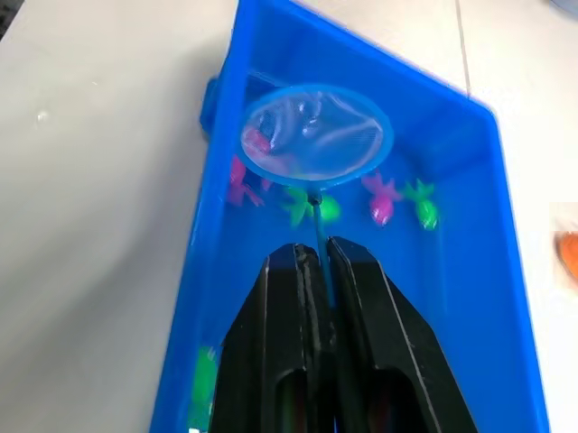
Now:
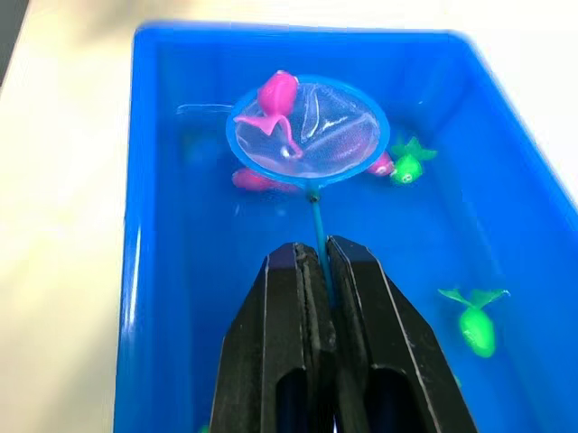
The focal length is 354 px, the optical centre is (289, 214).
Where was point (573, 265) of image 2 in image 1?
[509, 310]
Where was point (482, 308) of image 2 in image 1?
hidden
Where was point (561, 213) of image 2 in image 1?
[515, 268]
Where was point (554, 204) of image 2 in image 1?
[513, 260]
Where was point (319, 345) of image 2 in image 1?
on the gripper
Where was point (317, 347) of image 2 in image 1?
on the gripper
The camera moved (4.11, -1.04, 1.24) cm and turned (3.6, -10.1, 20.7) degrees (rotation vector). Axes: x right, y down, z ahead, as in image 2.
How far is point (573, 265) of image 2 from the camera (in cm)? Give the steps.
In image 1: (509, 310)
Lens distortion: too large to triangulate
Depth ≈ 15.2 cm
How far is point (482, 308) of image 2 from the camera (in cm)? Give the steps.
In image 1: hidden, so can't triangulate
Depth ≈ 18.4 cm
